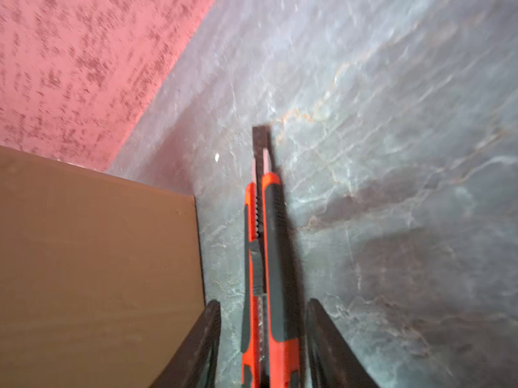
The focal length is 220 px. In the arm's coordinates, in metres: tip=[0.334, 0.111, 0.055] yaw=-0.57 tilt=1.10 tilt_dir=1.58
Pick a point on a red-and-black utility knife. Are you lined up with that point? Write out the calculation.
Red-and-black utility knife: pixel (271, 349)
Spot straight below the gripper: (316, 304)
Offset right in the picture ≈ -0.021 m
Offset up in the picture ≈ -0.022 m
Picture right, in the arm's axes = (cos(yaw), sin(yaw)) = (cos(-0.57), sin(-0.57)) = (0.842, -0.540)
Picture up, in the arm's axes = (-sin(yaw), cos(yaw)) = (0.540, 0.842)
Move = offset right × picture right + offset up × picture up = -0.021 × (0.842, -0.540) + (-0.022) × (0.540, 0.842) = (-0.030, -0.007) m
Target = tip + move = (0.334, 0.111) + (-0.030, -0.007) = (0.304, 0.104) m
Distance to move = √((-0.030)² + (-0.007)²) = 0.031 m
Lined up (within 0.02 m)? 0.031 ≥ 0.02, so no
